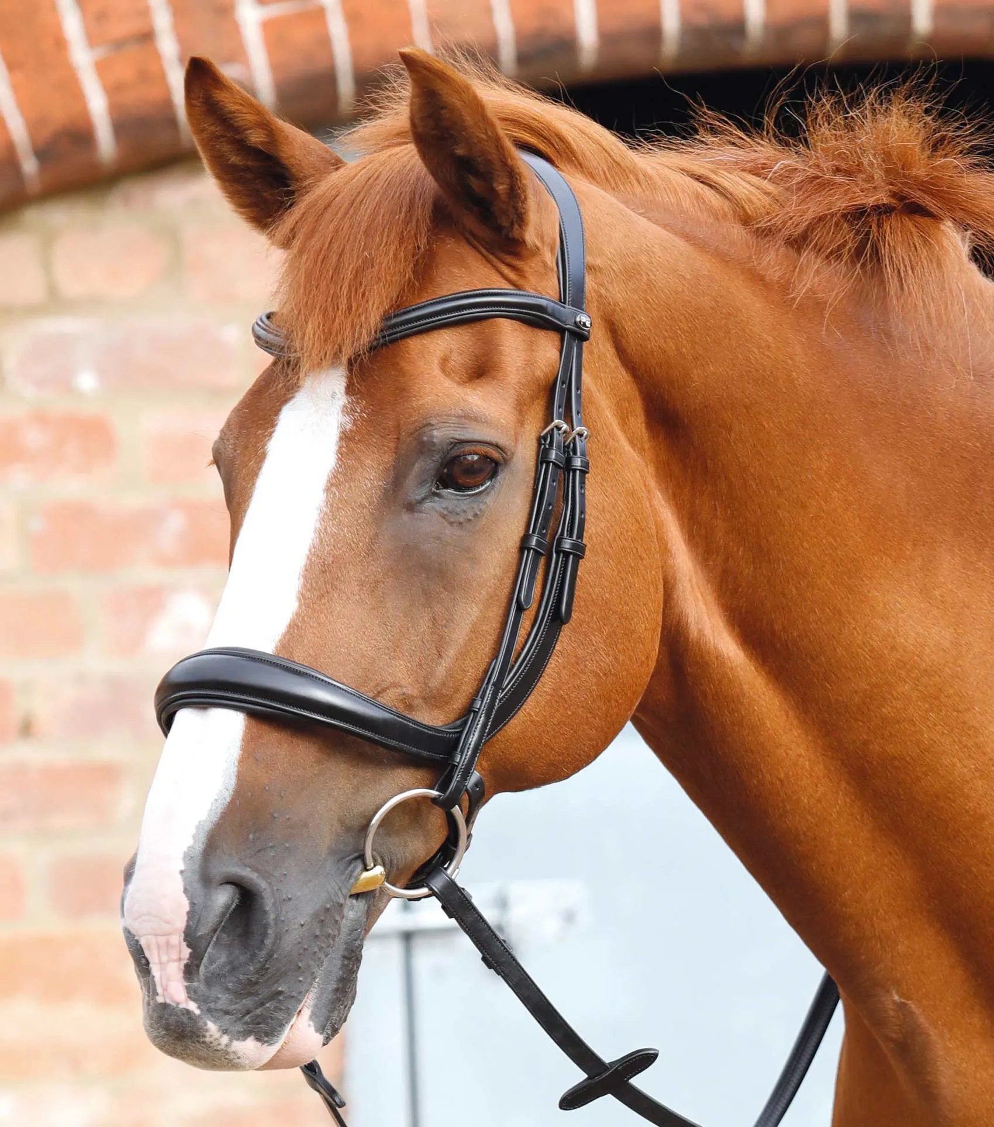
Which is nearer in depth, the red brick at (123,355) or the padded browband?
the padded browband
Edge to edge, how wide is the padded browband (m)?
~0.02 metres
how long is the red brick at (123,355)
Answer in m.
~0.23 metres
